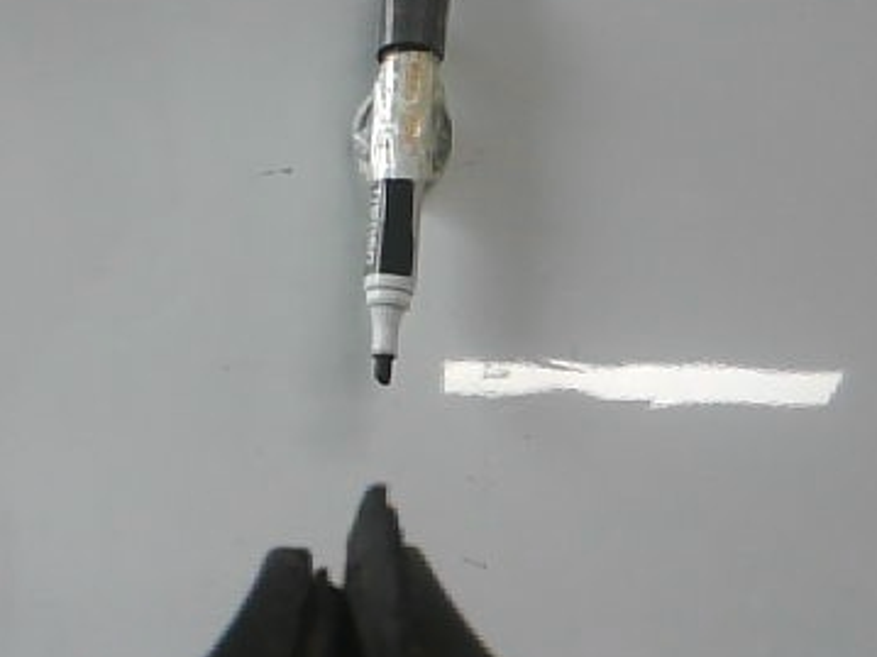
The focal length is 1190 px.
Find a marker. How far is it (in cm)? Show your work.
Position in the image: (399, 157)
Endpoints: (355, 152), (450, 152)
Size in pixels = 450 - 355 = 95 px
Physical size ≈ 2.9 cm
Depth = focal length · physical size / size in pixels = 1190 · 2.9 / 95 = 36.3 cm
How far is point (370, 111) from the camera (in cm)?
36.4
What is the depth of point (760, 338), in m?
0.360
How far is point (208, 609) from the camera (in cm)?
35.2
